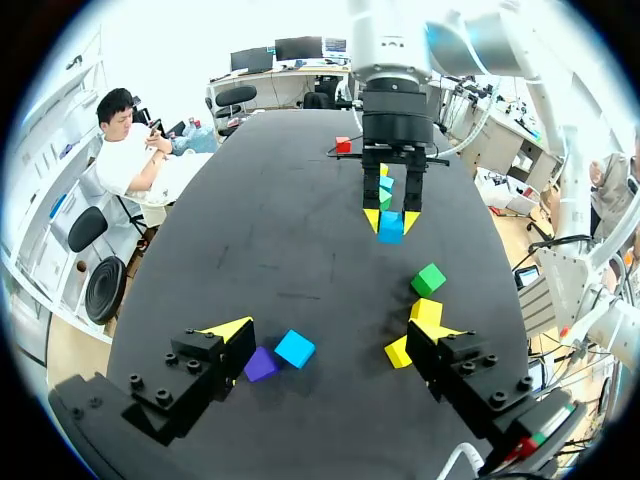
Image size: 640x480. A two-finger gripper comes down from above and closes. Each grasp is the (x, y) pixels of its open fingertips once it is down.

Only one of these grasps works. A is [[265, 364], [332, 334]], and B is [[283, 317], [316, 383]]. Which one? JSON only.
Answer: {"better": "B", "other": "blocked"}

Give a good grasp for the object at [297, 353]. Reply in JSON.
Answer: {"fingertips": [[278, 337], [317, 364]]}

